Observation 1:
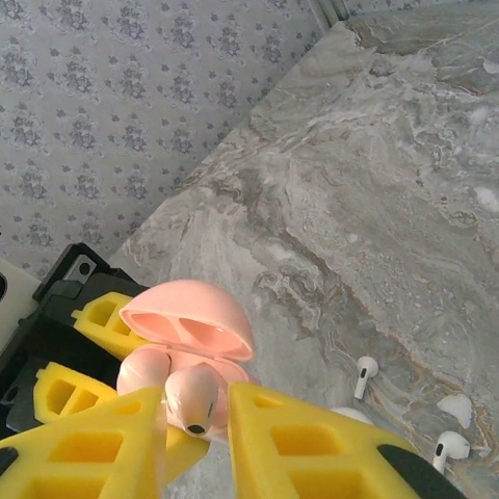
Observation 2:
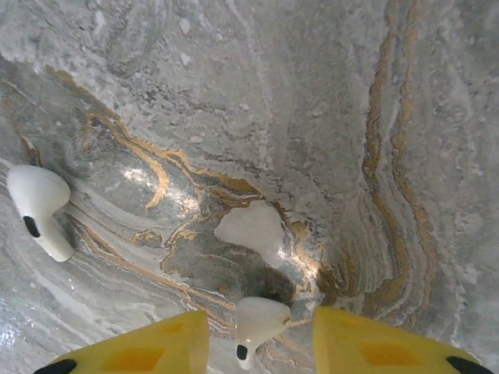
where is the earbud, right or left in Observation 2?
left

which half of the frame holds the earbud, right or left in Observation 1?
right

